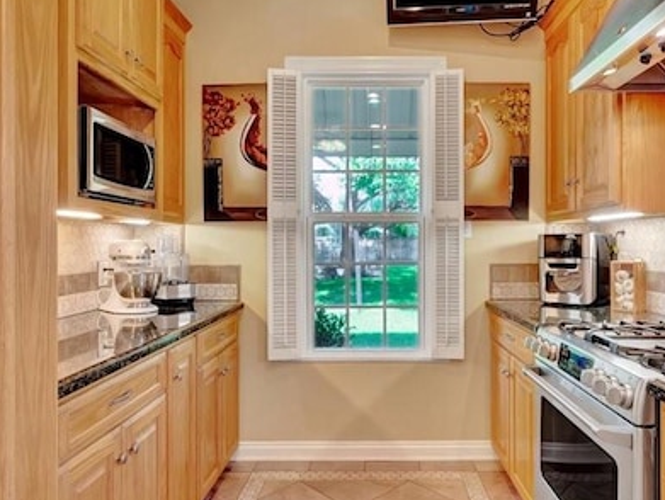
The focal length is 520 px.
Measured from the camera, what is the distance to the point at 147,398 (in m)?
1.88

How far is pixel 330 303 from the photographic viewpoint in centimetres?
321

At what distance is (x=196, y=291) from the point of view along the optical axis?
321cm

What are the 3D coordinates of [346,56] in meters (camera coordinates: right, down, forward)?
(0.09, -1.16, 3.08)

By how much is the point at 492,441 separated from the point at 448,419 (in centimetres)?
29

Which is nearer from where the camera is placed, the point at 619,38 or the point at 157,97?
the point at 619,38

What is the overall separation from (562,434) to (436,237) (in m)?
1.45

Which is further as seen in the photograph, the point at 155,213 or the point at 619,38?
the point at 155,213

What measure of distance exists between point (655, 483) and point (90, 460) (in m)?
1.51

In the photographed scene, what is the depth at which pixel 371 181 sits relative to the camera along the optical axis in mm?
3160

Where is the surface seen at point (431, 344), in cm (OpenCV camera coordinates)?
(60, 57, 308)

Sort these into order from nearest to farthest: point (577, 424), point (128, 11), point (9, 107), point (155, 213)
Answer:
point (9, 107) < point (577, 424) < point (128, 11) < point (155, 213)

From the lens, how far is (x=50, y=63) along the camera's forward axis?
3.13 feet

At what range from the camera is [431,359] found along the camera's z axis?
3090 mm

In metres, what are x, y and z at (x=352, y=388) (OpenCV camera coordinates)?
(0.13, 0.84, 3.14)

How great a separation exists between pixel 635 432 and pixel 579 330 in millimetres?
636

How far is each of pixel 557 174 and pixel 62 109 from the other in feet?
7.85

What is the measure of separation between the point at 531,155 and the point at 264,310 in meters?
1.87

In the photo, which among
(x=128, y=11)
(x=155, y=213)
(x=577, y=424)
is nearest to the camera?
(x=577, y=424)

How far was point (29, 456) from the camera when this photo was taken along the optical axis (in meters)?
0.90

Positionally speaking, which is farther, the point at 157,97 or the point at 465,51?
the point at 465,51

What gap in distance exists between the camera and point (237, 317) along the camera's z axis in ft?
10.3

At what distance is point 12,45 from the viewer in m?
0.85
